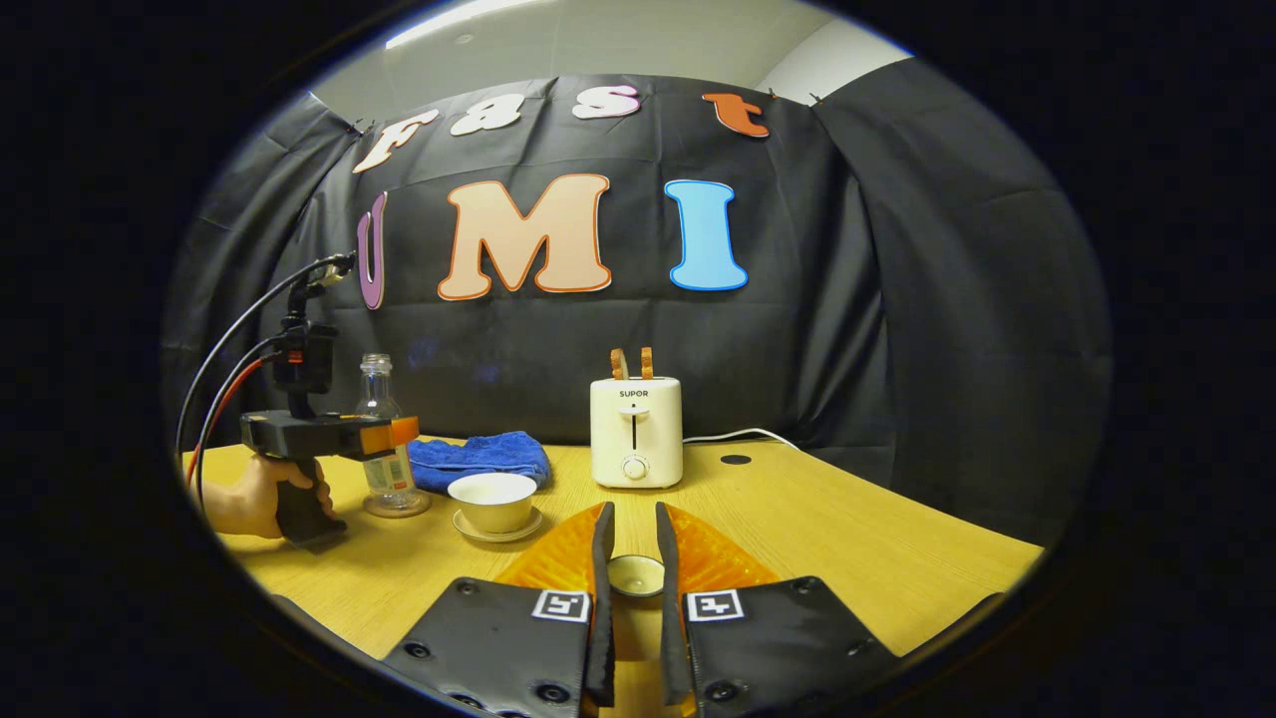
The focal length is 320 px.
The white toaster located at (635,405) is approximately 12.7 cm in width.
